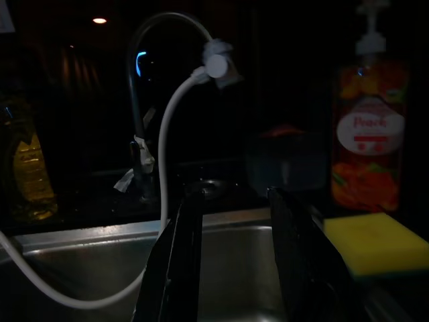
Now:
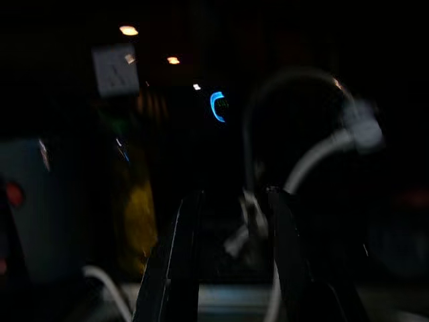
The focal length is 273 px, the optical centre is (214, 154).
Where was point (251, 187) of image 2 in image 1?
[140, 131]
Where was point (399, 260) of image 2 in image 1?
[265, 183]
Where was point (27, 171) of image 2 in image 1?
out of view
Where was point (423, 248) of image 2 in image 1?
[281, 170]
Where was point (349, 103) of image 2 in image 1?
[208, 42]
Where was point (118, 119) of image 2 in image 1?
out of view
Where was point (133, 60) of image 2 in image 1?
out of view
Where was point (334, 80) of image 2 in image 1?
[196, 21]
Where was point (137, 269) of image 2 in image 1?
[32, 219]
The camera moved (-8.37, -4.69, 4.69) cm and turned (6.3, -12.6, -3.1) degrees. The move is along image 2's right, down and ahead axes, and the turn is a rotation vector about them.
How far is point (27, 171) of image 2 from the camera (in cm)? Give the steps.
Match in image 1: out of view, so can't triangulate
Estimated depth: about 43.7 cm
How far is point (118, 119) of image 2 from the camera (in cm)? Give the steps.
Match in image 1: out of view, so can't triangulate
Estimated depth: about 46.2 cm
